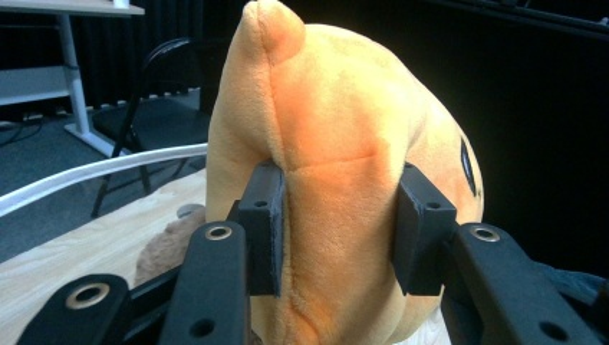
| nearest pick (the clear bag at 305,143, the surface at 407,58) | Not in view. |
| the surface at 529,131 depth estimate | 102 cm. |
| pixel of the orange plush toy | 338,187 |
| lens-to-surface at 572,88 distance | 92 cm. |
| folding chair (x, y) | 142,86 |
